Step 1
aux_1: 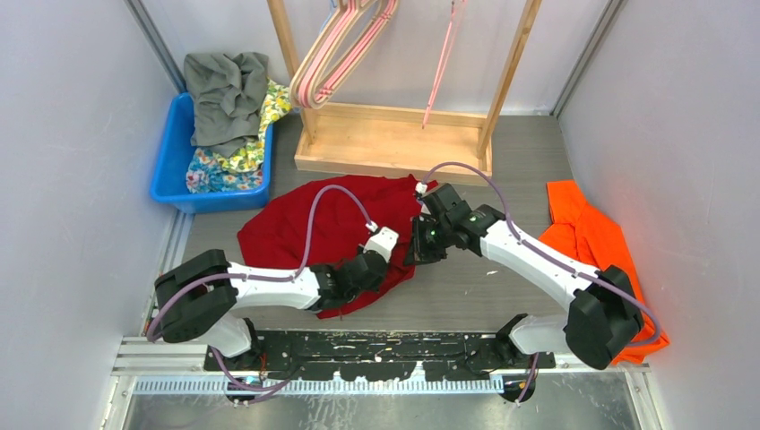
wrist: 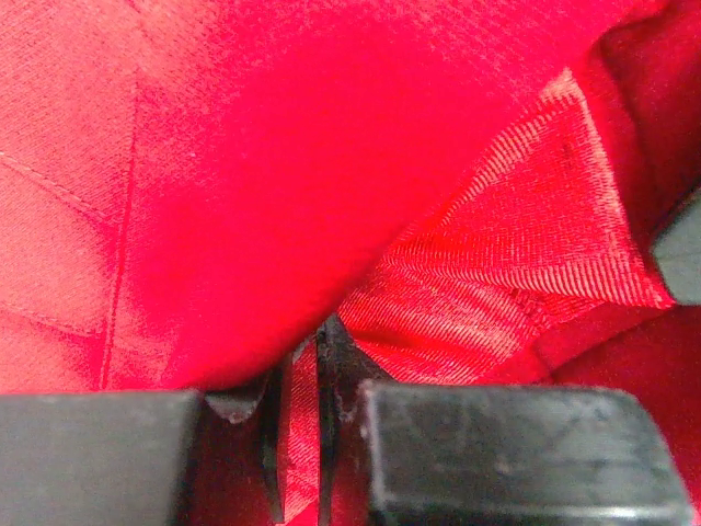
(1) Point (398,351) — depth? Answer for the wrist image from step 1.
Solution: 0.151 metres.
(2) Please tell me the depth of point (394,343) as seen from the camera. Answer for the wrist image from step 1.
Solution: 0.152 metres.
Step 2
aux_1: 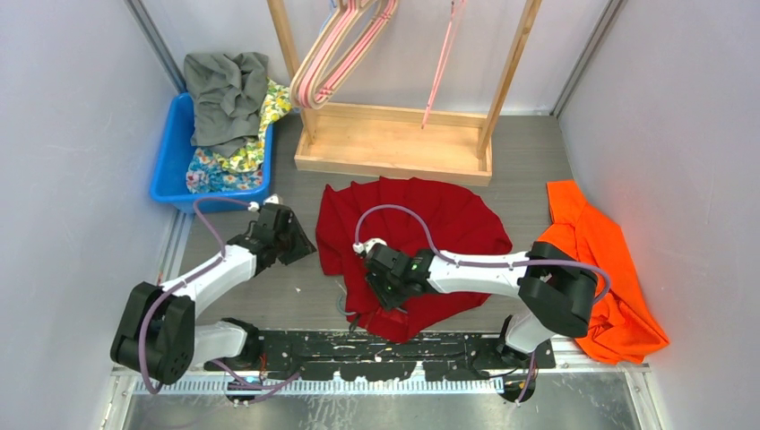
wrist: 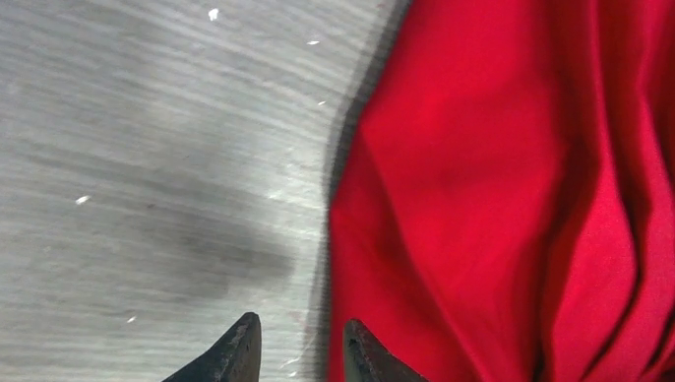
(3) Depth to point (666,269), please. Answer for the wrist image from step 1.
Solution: 0.074 metres.
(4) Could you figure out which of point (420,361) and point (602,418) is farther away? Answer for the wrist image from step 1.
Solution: Point (420,361).
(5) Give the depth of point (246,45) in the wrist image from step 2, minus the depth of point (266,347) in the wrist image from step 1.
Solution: 0.050 metres.
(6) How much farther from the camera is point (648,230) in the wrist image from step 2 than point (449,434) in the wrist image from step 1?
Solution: 0.179 metres.
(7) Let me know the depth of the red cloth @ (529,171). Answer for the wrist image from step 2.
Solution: 0.189 metres.
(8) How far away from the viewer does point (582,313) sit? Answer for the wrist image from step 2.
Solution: 0.216 metres.
